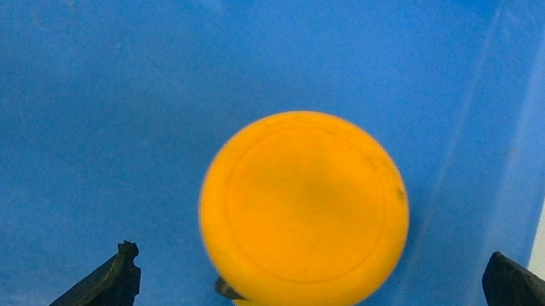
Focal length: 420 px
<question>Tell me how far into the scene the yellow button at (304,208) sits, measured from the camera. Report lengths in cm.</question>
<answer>approximately 7.9 cm</answer>
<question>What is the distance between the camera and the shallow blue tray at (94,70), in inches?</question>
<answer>approximately 6.7 in</answer>
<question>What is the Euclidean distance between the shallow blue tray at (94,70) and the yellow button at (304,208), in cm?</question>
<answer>approximately 12.8 cm</answer>
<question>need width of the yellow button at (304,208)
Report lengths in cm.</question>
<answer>approximately 3.9 cm</answer>
